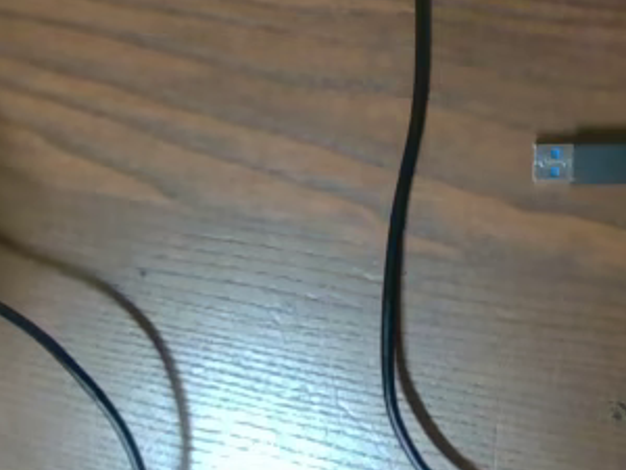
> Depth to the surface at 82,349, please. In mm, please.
276 mm.
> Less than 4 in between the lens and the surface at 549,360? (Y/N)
N
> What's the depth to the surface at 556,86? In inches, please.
Estimated at 9.0 in.
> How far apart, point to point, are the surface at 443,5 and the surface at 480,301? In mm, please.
~103 mm
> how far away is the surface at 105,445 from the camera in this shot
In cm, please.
Looks like 28.0 cm.
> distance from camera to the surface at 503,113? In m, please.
The surface at 503,113 sits about 0.233 m away.
